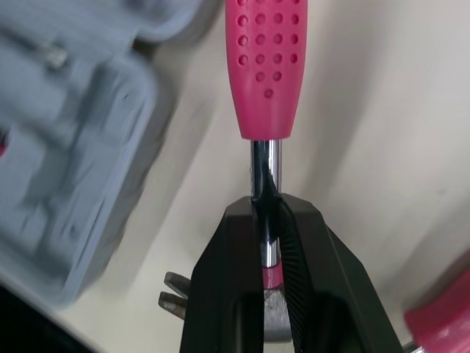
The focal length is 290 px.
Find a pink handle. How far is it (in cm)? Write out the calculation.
Location: (264, 66)
Opposite edges: (228, 70), (303, 70)
Span in pixels = 303 - 228 = 75 px
Physical span: about 2.1 cm
Depth = focal length * physical span / span in pixels = 290 * 2.1 / 75 = 8.1 cm
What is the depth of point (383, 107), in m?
0.106
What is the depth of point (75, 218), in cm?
14.1
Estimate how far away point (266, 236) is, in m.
0.096
